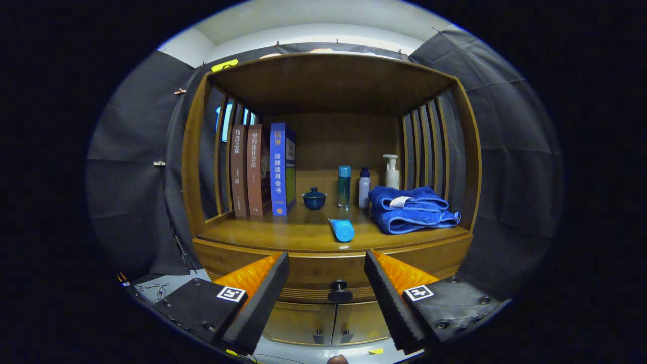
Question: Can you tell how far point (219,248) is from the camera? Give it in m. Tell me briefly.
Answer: The camera depth at point (219,248) is 0.209 m.

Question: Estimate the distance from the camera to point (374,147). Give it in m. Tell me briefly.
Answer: The camera depth at point (374,147) is 0.559 m.

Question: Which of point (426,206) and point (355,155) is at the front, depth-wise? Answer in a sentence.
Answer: The nearer to the camera, of point (426,206) and point (355,155), is point (426,206).

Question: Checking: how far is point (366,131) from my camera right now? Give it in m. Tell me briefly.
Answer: Point (366,131) appears at a camera distance of 0.552 m.

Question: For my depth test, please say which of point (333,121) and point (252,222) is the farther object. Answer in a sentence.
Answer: Between point (333,121) and point (252,222), the one lying at greater depth is point (333,121).

